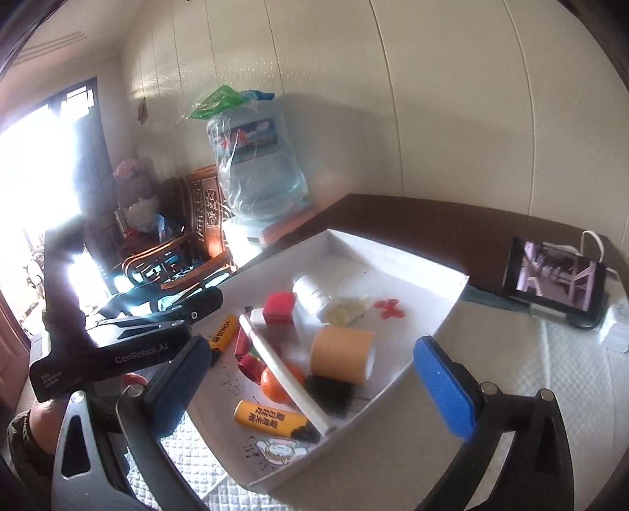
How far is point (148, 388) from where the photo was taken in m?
0.063

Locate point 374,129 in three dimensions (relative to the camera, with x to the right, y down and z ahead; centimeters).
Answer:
(18.0, -39.4, 61.0)

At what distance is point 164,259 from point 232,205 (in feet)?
2.917

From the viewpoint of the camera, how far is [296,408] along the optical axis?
18.8 centimetres

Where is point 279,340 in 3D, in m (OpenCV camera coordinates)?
(-0.036, 0.084, 0.259)

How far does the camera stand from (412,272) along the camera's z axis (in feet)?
0.999

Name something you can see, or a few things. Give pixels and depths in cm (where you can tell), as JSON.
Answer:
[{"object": "phone", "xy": [554, 279]}, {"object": "white cloth", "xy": [524, 353]}, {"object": "tape roll", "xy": [342, 354], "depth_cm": 18.2}, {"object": "white tray", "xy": [397, 252], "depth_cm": 31.6}, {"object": "red lighter", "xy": [244, 346], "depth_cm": 24.3}, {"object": "red band", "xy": [250, 369]}]

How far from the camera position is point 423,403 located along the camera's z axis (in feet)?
0.553

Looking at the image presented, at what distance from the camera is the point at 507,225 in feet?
1.320

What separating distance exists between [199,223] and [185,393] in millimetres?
1396

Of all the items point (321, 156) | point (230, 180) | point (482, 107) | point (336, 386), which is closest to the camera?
point (336, 386)

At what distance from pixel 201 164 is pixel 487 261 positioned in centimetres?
142.4

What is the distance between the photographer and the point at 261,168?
0.684m

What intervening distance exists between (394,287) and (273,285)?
0.178 m

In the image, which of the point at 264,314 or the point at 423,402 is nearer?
the point at 423,402

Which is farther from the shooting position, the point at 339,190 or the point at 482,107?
the point at 339,190

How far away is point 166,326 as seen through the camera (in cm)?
12.1

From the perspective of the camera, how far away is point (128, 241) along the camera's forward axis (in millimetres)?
1694
